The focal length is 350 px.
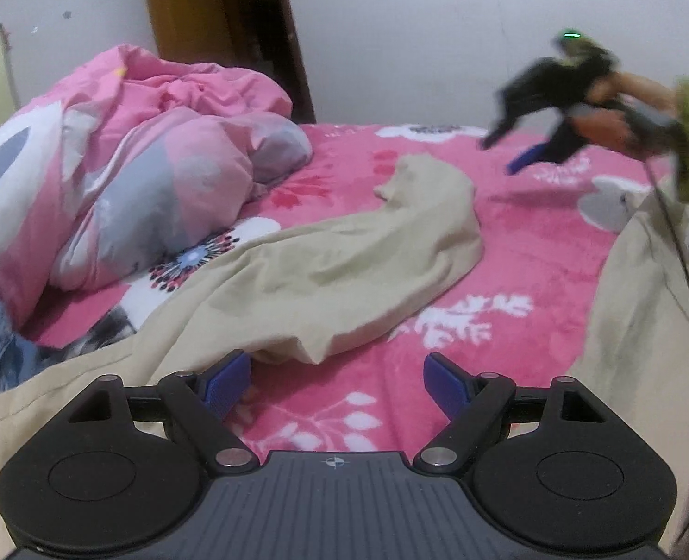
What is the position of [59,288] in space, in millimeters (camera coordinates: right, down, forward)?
(-437, 15, 397)

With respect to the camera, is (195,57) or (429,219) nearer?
(429,219)

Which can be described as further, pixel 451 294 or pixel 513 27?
pixel 513 27

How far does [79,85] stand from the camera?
42.6 centimetres

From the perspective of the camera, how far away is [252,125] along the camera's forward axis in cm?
55.6

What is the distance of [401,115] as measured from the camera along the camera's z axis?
160.5 cm

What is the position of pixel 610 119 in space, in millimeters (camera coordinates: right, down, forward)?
(260, -154, 234)

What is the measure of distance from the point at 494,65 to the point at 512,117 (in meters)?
1.164

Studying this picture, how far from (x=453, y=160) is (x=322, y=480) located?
0.572m

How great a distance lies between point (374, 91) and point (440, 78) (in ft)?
1.342

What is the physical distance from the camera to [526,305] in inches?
9.65

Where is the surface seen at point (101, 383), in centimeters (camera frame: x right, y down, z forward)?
(-7.5, 3.3, 8.4)

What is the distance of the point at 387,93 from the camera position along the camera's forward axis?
1574 mm

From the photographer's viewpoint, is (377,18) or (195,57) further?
(195,57)

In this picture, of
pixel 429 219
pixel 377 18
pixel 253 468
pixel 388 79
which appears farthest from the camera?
pixel 388 79

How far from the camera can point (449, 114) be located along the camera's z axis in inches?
55.84

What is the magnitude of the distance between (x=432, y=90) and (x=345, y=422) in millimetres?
1594

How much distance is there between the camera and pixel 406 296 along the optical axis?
26.2cm

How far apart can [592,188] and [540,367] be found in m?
0.338

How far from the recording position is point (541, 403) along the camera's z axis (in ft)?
0.292

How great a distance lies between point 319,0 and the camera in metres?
1.438

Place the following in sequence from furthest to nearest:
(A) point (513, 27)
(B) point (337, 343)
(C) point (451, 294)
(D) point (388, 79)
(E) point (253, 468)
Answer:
1. (D) point (388, 79)
2. (A) point (513, 27)
3. (C) point (451, 294)
4. (B) point (337, 343)
5. (E) point (253, 468)

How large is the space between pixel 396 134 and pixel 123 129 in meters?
0.564
